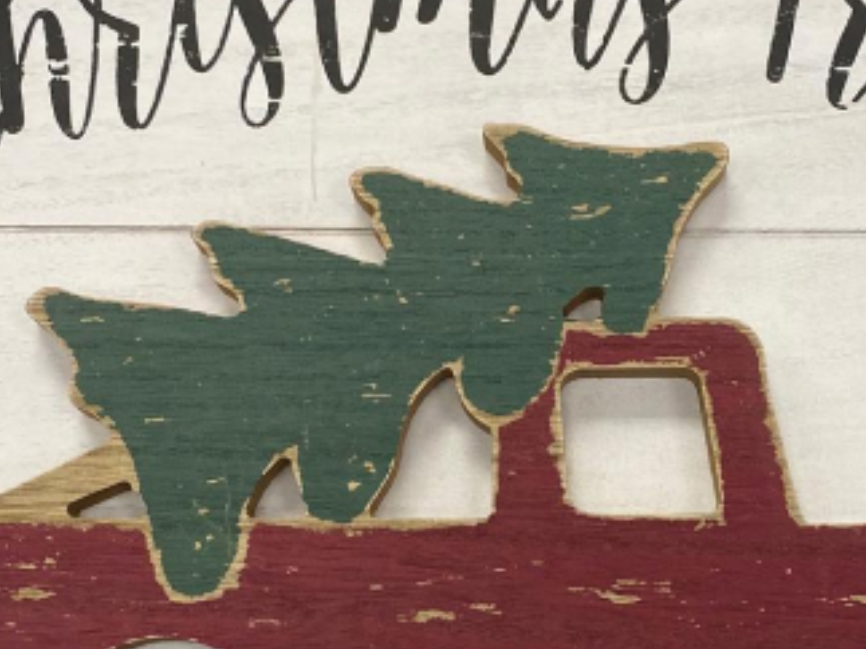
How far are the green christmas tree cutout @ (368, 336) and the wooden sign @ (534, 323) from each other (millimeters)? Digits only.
45

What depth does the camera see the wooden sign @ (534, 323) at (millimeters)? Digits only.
567

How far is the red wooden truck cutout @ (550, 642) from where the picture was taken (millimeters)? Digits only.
553

